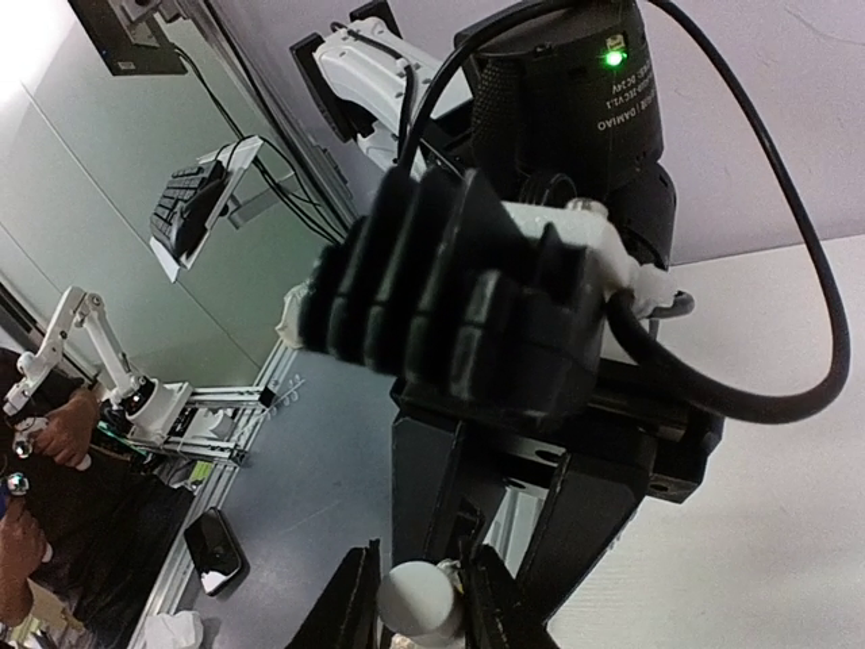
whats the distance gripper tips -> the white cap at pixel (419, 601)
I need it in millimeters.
14
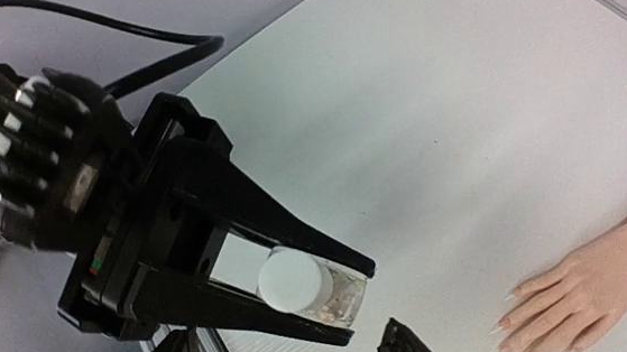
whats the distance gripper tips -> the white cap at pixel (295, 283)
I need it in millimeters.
29
